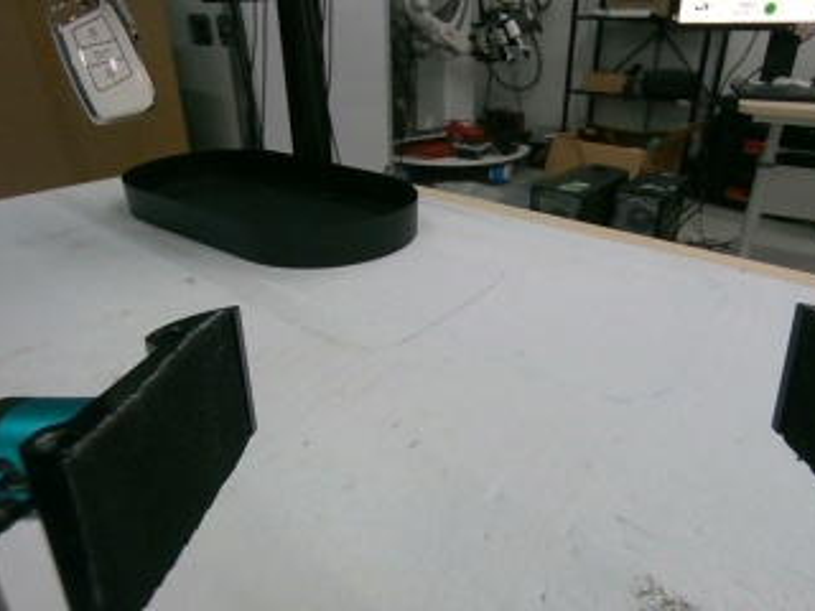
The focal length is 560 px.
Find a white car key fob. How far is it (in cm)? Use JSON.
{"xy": [95, 36], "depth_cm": 30.4}
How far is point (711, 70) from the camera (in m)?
2.81
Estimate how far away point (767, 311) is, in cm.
33.9
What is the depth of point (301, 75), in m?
1.20
